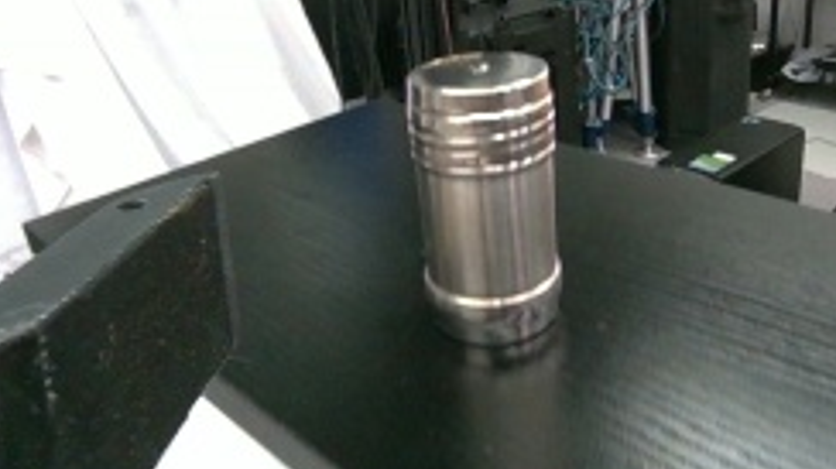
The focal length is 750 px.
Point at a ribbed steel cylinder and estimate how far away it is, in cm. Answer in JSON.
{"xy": [477, 97], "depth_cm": 19.3}
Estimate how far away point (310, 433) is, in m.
0.191
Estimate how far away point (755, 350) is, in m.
0.213
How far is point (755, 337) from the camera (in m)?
0.218
